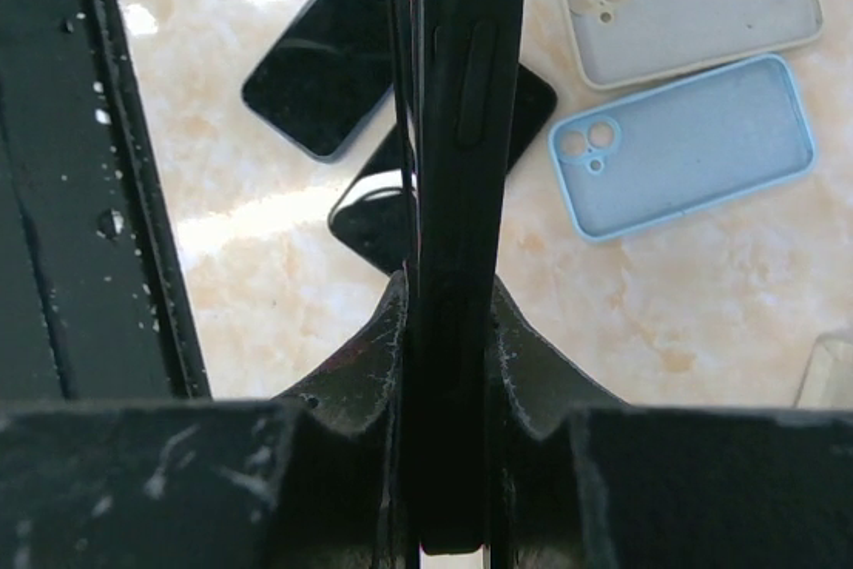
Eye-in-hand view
How much distance lies between the phone at [324, 76] and the case at [647, 159], point to point?
A: 20 centimetres
B: 55 centimetres
C: 93 centimetres
D: 33 centimetres
Answer: A: 20 centimetres
open gripper how much for the case at [647, 159]?
A: 8 centimetres
B: 4 centimetres
C: 2 centimetres
Answer: A: 8 centimetres
Give me a length estimate for the case at [647, 159].
A: 10 centimetres
B: 33 centimetres
C: 15 centimetres
D: 23 centimetres
Answer: C: 15 centimetres
